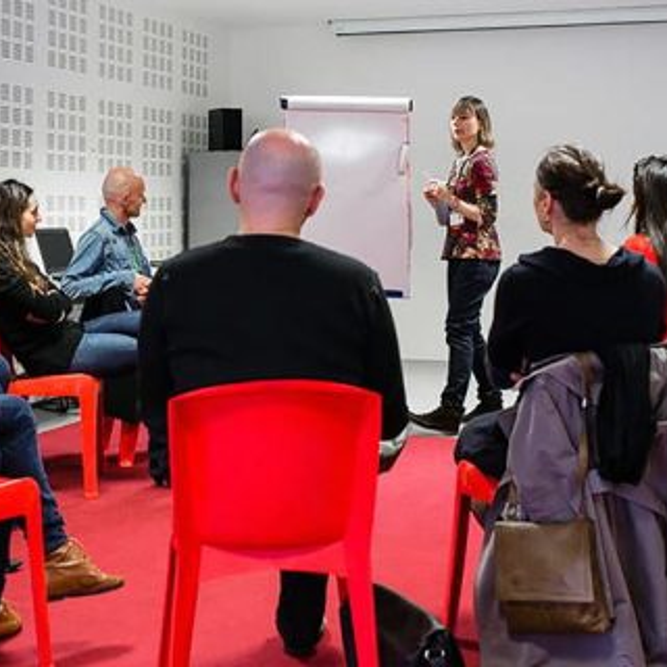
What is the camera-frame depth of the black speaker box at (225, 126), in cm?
803.1
